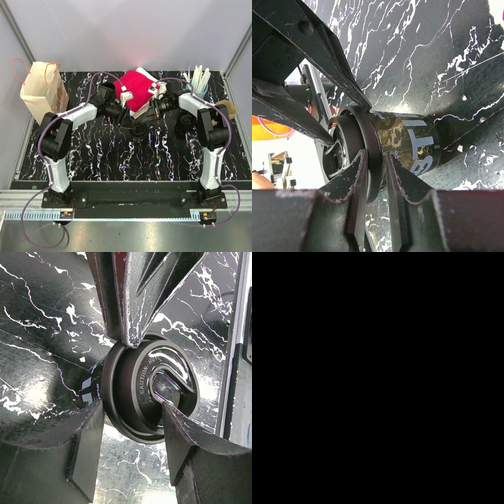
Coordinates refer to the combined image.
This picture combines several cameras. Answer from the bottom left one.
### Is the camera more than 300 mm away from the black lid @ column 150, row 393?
no

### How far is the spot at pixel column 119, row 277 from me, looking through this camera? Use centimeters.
11.4 cm

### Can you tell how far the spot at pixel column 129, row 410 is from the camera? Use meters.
0.137 m

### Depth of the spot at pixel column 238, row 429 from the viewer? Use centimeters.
38.1 cm

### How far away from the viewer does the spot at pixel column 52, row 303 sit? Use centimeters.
22.5 cm

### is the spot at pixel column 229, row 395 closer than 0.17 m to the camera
no

